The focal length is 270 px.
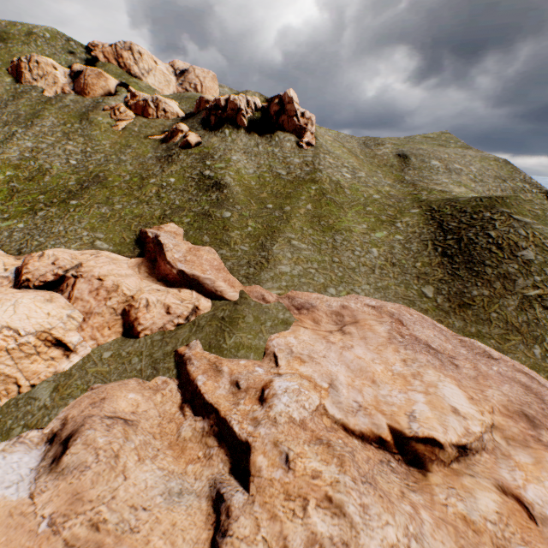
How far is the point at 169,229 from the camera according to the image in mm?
36406

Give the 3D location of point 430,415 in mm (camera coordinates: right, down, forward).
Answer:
(9704, 8800, 17016)

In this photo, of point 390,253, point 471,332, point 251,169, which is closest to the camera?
point 471,332

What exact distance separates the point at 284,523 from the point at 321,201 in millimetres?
37494

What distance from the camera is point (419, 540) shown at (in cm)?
1205

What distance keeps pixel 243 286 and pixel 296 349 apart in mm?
9336

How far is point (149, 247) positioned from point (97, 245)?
732cm

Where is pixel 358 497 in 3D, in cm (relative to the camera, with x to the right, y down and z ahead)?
(376, 999, 1223)

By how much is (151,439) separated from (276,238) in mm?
24567

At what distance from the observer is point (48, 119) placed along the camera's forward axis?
5716cm

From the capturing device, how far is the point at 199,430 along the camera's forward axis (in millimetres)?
16781

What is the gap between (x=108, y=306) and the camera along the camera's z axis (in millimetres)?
25344

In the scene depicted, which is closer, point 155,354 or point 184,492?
point 184,492

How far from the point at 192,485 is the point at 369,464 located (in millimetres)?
9406

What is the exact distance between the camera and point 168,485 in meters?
13.8

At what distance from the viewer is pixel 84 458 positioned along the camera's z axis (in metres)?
13.4

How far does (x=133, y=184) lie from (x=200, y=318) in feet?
104

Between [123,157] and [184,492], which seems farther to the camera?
[123,157]

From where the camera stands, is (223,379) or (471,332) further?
(471,332)

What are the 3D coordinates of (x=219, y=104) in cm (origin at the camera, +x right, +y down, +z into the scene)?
(-1111, -3474, 5600)

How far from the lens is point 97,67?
78000 mm

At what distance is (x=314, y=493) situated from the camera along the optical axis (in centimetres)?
1234

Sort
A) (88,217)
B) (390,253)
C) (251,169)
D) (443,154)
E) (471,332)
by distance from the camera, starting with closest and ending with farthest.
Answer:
(471,332)
(390,253)
(88,217)
(251,169)
(443,154)
